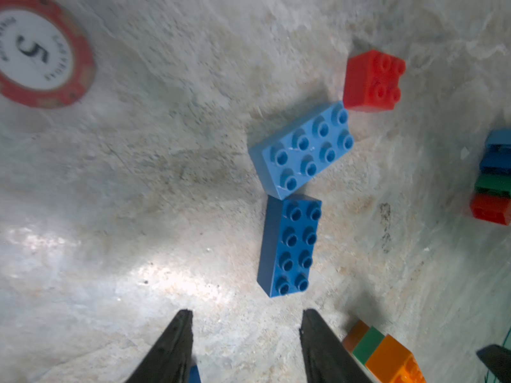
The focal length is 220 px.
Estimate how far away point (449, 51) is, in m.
0.20
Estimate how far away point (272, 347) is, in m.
0.18
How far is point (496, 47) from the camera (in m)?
0.23
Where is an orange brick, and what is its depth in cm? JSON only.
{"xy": [392, 364], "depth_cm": 16.9}
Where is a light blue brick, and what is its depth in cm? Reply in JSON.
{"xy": [293, 154], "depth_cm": 12.7}
